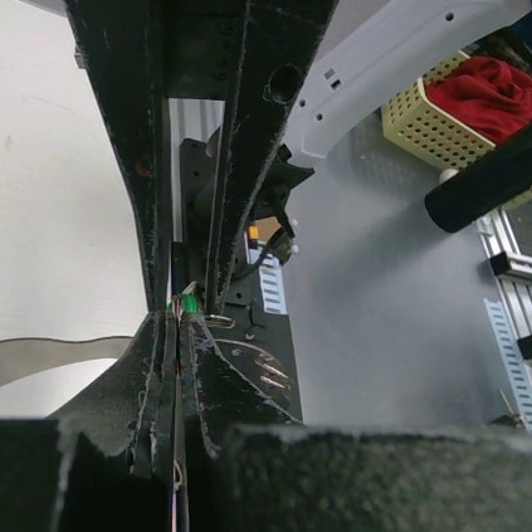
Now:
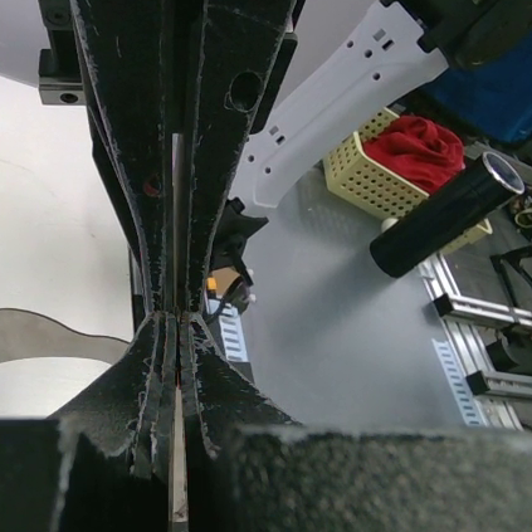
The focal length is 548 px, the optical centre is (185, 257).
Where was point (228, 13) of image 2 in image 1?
moved
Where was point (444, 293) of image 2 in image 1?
[502, 251]
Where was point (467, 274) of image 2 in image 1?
[530, 228]
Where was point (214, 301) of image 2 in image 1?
[255, 250]
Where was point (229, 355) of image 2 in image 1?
[268, 307]
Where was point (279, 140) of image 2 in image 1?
[335, 84]
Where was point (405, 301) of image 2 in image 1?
[459, 257]
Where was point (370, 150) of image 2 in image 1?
[434, 94]
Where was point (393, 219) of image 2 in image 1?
[453, 170]
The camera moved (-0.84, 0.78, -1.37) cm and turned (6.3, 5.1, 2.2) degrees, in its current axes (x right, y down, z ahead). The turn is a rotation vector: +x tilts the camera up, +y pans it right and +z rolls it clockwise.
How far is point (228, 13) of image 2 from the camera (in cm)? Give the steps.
Match in image 1: it moved, so can't triangulate
Depth ≈ 12.2 cm
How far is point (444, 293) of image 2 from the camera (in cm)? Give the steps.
Match in image 1: (502, 251)
Lens distortion: small
Without the rotation = (502, 251) rotated by (-6.3, -5.1, -2.2) degrees = (442, 300)
Parallax in y = 300 − 293 = 7 px, too small to triangulate
Depth ≈ 83.1 cm
